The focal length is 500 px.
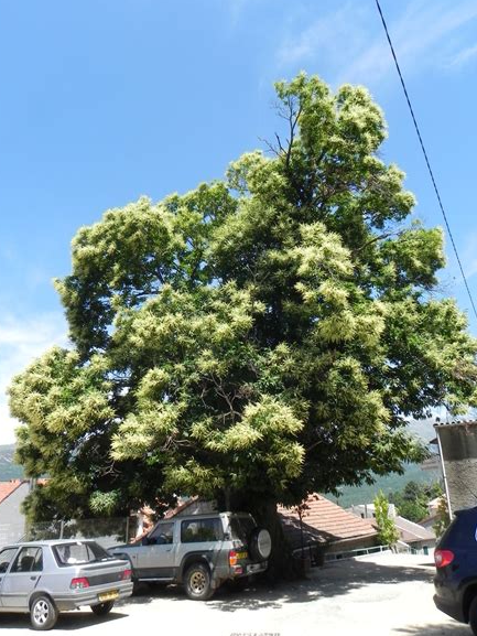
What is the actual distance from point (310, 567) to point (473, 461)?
7.90 m

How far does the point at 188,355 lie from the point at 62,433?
450 centimetres

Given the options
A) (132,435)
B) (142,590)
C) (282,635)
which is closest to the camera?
(282,635)

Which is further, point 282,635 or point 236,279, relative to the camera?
point 236,279

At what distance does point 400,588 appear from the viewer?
40.5 ft

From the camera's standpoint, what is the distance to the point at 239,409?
43.7 feet

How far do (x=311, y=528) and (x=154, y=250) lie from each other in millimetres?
14860

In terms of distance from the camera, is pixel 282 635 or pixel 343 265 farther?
pixel 343 265

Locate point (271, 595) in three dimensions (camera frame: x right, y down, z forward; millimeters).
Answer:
(813, 6801, 12421)

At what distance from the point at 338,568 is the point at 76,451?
10.1 metres

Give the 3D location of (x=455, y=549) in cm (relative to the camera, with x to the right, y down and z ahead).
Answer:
(285, 304, 661)

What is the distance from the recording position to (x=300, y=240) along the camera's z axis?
46.9ft

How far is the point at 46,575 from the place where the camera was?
9.61 meters

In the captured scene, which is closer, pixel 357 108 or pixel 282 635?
pixel 282 635

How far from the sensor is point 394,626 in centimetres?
827

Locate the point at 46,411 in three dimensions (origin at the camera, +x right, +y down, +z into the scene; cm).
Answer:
(-536, 261, 1414)

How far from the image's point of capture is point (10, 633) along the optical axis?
372 inches

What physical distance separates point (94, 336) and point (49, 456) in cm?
408

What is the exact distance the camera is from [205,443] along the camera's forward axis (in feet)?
39.0

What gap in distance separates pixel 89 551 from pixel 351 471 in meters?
7.67

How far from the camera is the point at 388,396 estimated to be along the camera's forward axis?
45.5 feet

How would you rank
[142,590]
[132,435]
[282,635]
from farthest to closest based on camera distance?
[142,590], [132,435], [282,635]

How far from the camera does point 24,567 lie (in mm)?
10066
